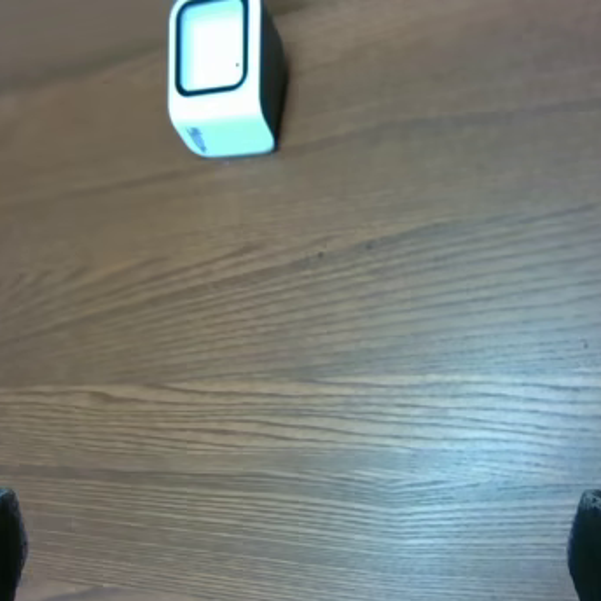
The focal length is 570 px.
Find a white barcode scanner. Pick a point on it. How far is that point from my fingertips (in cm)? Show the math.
Where the fingertips would meet: at (292, 519), depth ≈ 9.5 cm
White barcode scanner: at (226, 88), depth ≈ 47.7 cm
Forward = object depth - fingertip depth = 47.7 - 9.5 = 38.2 cm
Right of the fingertips ≈ -5.6 cm
Down from the fingertips ≈ -22.3 cm
Straight-line distance = √(forward² + right² + down²) = √(38.2² + (-5.6)² + (-22.3)²) = 44.6 cm
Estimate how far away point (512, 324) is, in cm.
39.6
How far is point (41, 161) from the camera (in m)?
0.637
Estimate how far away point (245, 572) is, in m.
0.411
